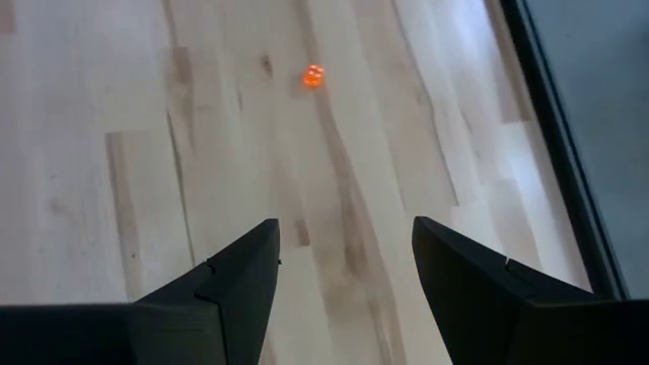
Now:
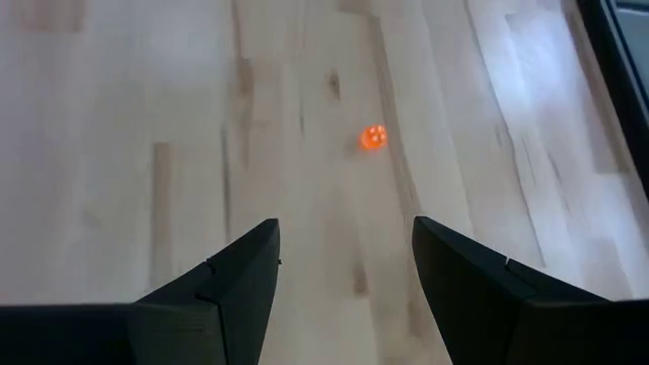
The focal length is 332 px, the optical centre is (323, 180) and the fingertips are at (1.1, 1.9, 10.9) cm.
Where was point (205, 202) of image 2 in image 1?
[161, 183]
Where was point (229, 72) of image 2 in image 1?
[166, 63]
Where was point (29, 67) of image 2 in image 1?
out of view
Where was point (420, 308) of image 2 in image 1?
[355, 250]
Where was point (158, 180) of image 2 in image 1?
[115, 168]
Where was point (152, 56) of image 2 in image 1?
[90, 52]
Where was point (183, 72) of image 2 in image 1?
[122, 65]
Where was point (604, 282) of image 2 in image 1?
[508, 219]
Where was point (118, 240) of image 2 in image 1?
[86, 230]
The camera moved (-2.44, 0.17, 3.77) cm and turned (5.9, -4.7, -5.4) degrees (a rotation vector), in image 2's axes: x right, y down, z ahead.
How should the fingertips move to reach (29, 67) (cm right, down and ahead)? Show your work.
In image 1: out of view, so can't triangulate
Depth by eye ~ 20.8 cm
Right of the camera ~ -18.7 cm
Down from the camera ~ -7.2 cm
From the fingertips = (right, down, depth) - fingertips = (-18.7, -7.2, 20.8) - (1.1, 1.9, 10.9) = (-19.8, -9.1, 9.9) cm
Between the fingers? no
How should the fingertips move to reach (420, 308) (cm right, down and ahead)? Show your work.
In image 1: (355, 250)
Lens distortion: small
Corrected for the turn = (355, 250) rotated by (-5.9, 4.7, 5.4) degrees = (375, 292)
Shift in x = 375 - 420 = -45 px
Pixels from centre = 375 - 323 = 52 px
Depth = (focal length * move right - pixels from centre * move ahead) / shift = (332 * (-2.44) - 52 * 3.77) / (-45) = (-810.08 - 196.04) / (-45) = -1006.12 / (-45) = 22.4 cm
Right of the camera = (x - centre x) * depth / focal length = (420 - 323) * 22.4 / 332 = 6.5 cm
Down from the camera = (y - centre y) * depth / focal length = (308 - 180) * 22.4 / 332 = 8.6 cm
From the fingertips = (right, down, depth) - fingertips = (6.5, 8.6, 22.4) - (1.1, 1.9, 10.9) = (5.4, 6.7, 11.5) cm
Between the fingers? no
